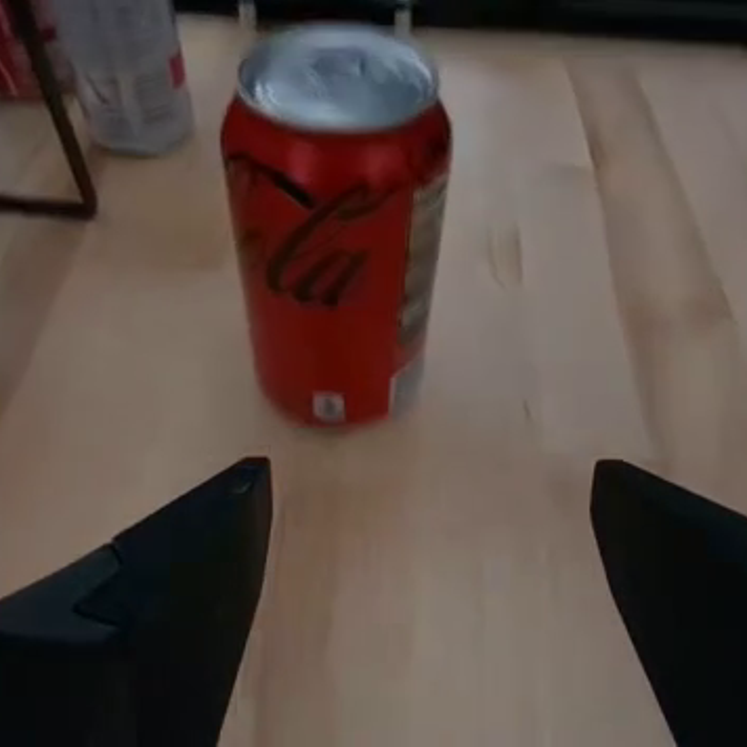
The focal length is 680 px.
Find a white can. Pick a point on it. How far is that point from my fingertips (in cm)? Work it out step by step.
Where the fingertips would meet: pixel (439, 494), depth ~ 11.0 cm
White can: pixel (116, 24), depth ~ 31.3 cm
Ahead = object depth - fingertip depth = 31.3 - 11.0 = 20.3 cm
Right of the fingertips ~ -13.1 cm
Down from the fingertips ~ -18.2 cm
Distance = sqrt(ahead**2 + right**2 + down**2) = sqrt(20.3**2 + (-13.1)**2 + (-18.2)**2) = 30.2 cm
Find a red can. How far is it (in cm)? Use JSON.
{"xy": [15, 82], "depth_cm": 38.4}
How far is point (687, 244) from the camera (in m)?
0.331
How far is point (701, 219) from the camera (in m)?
0.344
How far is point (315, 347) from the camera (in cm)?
21.6
